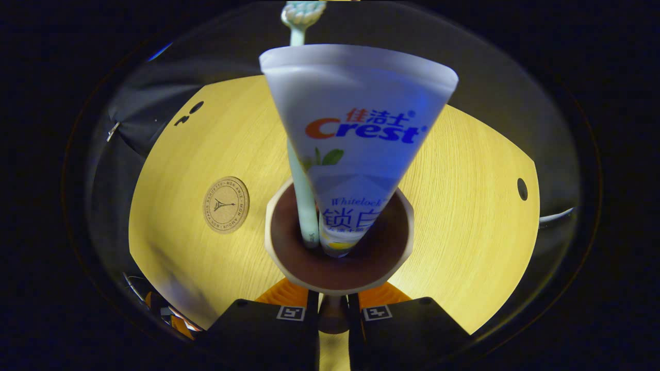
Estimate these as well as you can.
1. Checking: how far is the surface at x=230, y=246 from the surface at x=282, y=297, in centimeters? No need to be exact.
approx 16 centimetres
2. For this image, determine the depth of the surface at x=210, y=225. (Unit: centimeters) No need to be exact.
The camera is 20 centimetres from the surface at x=210, y=225.
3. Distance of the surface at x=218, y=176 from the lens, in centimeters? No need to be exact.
I'd say 23 centimetres.
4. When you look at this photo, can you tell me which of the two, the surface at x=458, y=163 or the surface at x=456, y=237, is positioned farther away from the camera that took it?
Farther: the surface at x=458, y=163
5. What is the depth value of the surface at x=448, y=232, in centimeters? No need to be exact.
18 centimetres or so.
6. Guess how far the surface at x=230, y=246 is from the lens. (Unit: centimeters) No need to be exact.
Close to 19 centimetres.
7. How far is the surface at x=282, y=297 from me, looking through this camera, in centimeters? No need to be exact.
It's about 8 centimetres away.
